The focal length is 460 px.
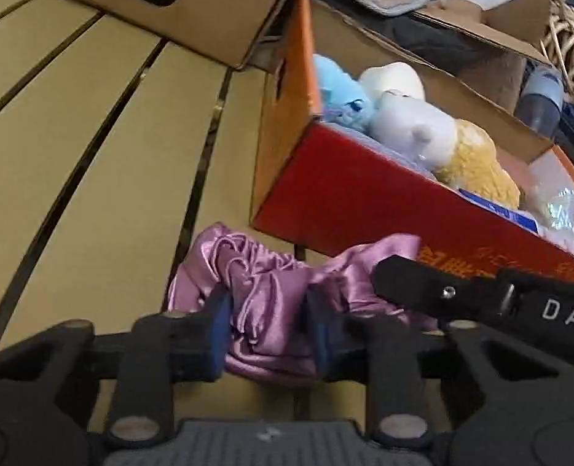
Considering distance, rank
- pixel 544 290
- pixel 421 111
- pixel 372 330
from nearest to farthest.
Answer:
1. pixel 372 330
2. pixel 544 290
3. pixel 421 111

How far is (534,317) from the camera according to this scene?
0.123m

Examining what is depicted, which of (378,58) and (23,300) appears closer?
(23,300)

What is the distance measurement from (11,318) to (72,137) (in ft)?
0.363

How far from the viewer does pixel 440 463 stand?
57 mm

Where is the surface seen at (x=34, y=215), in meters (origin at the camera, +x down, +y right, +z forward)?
(-0.005, -0.107, 0.173)

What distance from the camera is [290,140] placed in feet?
0.682

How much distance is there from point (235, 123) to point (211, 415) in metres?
0.200

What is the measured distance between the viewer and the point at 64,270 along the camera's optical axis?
166 millimetres

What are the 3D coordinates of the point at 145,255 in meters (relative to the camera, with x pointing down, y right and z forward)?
(0.011, -0.061, 0.191)

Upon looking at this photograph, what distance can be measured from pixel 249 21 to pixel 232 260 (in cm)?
23.9

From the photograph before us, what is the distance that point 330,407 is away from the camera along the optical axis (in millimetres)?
182

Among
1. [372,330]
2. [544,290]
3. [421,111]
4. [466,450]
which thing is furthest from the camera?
[421,111]

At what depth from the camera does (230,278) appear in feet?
0.510

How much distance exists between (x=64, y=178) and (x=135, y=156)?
1.77 inches

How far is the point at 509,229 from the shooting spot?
22.6 cm

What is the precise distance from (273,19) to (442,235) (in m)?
0.242

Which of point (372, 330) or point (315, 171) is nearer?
point (372, 330)

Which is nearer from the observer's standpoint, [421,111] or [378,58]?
[421,111]

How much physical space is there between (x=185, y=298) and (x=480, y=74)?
0.554 m

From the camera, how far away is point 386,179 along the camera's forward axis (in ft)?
0.678

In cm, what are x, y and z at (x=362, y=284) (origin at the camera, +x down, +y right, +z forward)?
(2.0, 2.9, 17.3)

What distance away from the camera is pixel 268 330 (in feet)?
0.481
